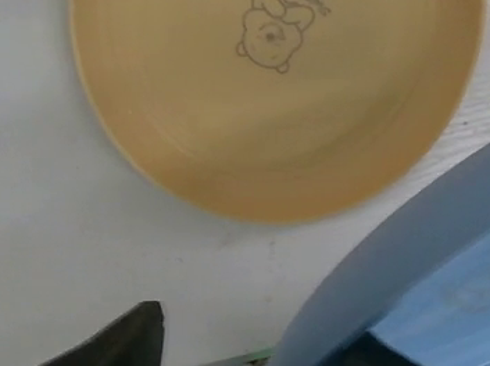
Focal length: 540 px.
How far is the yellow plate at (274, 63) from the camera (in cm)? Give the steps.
True size ≈ 19.8 cm
Opposite edges: (79, 68), (471, 68)
Size in pixels = 471 − 79 = 392 px
Depth = focal length × true size ÷ size in pixels = 540 × 19.8 ÷ 392 = 27.3 cm
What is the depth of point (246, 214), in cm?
30.8
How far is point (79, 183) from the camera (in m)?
0.31
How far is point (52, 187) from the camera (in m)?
0.31
